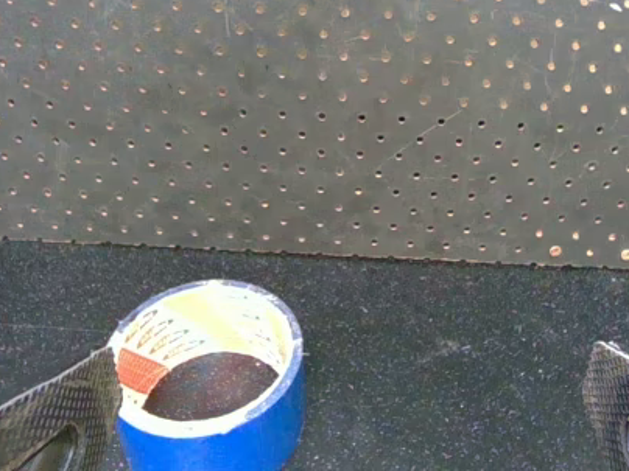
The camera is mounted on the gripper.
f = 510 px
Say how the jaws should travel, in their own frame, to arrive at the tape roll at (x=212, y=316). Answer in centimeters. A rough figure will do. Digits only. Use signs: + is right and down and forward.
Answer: (-8, 11, 14)
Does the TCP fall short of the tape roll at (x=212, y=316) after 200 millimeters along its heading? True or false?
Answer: false
